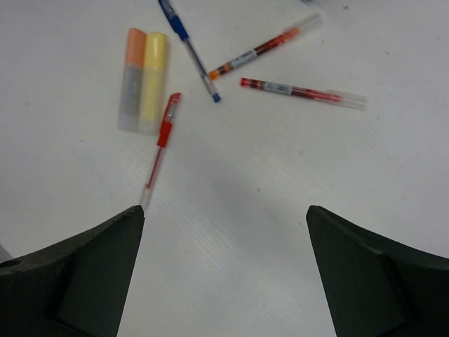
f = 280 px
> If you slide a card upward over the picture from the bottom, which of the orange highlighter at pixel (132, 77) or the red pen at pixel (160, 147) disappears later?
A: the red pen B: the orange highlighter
B
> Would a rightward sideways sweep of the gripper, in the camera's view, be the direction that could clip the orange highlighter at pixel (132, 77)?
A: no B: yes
A
